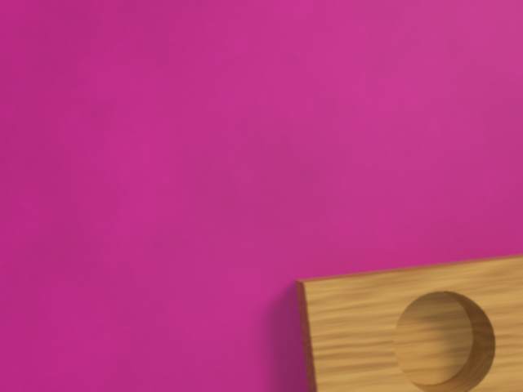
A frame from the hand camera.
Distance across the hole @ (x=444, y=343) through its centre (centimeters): 4
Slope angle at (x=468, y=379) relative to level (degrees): 90
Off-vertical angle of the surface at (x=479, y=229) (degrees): 90
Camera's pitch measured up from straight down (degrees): 7
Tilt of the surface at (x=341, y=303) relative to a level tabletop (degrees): 0
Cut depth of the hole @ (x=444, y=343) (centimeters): 2
